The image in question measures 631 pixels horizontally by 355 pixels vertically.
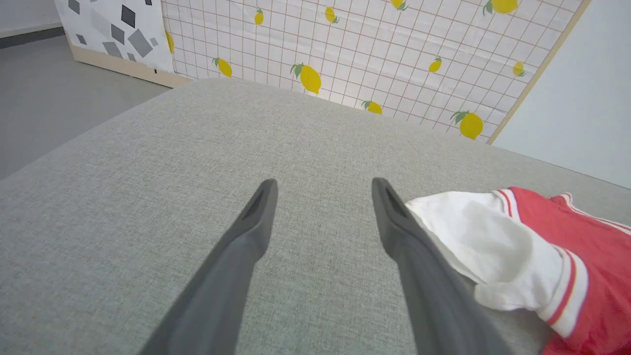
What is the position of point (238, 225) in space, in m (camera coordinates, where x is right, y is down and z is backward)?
(-0.026, 0.019, -0.081)

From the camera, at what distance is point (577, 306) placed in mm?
125

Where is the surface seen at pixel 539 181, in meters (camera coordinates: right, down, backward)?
(0.280, 0.017, -0.292)

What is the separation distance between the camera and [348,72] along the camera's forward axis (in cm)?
81.2

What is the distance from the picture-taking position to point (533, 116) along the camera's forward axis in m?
0.907

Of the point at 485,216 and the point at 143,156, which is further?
the point at 143,156

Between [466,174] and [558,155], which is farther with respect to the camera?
[558,155]

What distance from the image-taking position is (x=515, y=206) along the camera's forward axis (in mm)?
216

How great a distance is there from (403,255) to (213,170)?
18.3 cm

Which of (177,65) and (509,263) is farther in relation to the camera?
(177,65)

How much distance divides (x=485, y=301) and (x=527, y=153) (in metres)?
1.136

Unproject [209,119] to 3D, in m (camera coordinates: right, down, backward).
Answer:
(-0.121, -0.056, -0.274)

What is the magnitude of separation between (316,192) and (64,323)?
0.561 feet

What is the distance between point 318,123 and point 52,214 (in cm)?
25.4

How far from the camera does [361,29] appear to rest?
72.7 cm

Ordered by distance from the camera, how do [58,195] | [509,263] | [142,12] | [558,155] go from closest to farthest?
[509,263] → [58,195] → [142,12] → [558,155]

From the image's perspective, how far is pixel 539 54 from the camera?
65.6 centimetres

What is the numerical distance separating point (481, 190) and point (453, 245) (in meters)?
0.107

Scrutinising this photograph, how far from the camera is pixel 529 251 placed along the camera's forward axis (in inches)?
5.65

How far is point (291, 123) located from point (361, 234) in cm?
16.6

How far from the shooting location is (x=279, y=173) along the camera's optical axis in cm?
21.9

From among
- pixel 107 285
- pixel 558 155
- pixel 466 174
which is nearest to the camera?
pixel 107 285

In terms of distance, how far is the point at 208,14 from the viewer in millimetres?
797
